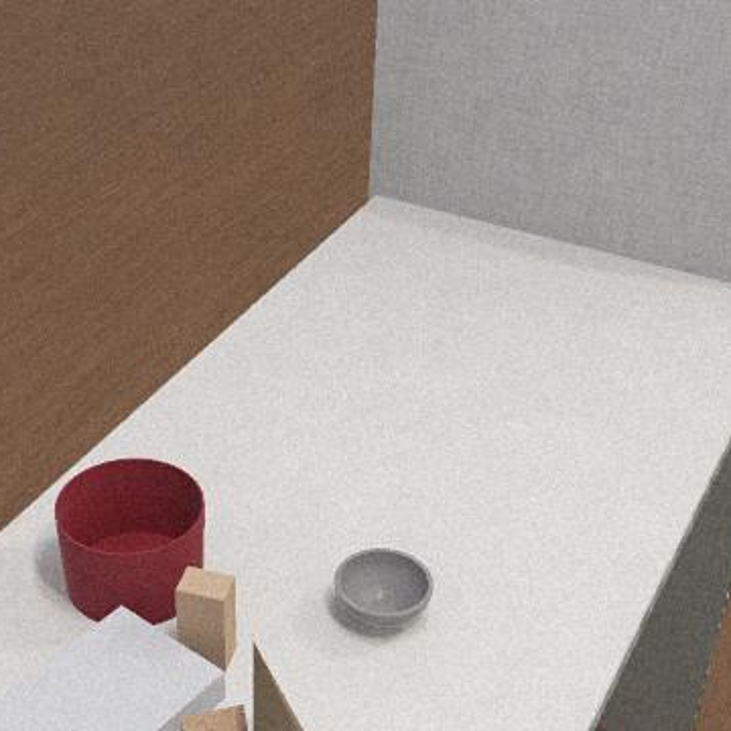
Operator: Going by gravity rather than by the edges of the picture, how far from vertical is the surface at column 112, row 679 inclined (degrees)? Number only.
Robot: 90
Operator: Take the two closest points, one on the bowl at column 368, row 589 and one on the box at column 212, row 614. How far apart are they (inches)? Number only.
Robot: 3.7
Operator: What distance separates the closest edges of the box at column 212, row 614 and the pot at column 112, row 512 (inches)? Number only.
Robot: 1.0
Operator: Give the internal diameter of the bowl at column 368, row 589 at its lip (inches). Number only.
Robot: 3.1
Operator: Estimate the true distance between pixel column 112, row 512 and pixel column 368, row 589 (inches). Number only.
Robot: 10.0
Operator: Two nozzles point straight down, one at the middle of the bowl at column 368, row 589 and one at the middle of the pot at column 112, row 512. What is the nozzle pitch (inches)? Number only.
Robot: 9.1
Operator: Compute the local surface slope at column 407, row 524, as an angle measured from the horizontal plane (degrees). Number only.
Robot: 0
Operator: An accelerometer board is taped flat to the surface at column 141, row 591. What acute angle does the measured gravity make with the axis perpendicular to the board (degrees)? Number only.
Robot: 88
